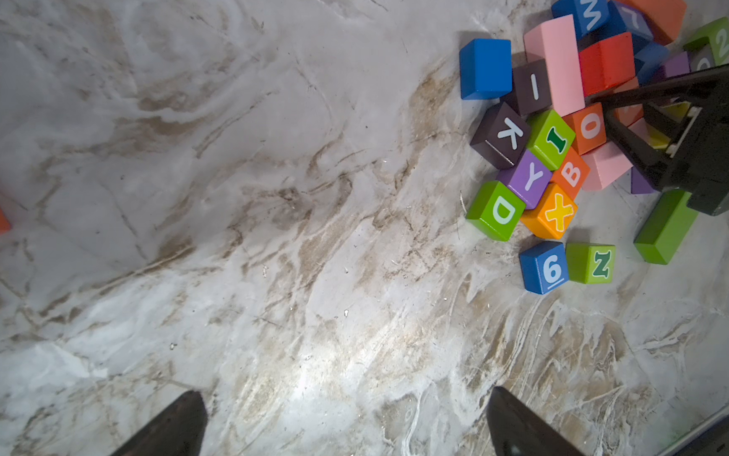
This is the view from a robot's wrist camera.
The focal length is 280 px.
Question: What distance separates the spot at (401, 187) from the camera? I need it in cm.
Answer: 19.1 cm

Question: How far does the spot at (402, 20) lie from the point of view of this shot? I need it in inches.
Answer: 7.3 in

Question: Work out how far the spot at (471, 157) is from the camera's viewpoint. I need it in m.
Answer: 0.208 m

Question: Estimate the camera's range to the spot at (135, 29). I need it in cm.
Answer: 13.8 cm

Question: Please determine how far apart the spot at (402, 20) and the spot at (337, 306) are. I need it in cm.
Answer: 17.3 cm

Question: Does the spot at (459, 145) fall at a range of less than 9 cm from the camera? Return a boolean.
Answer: False

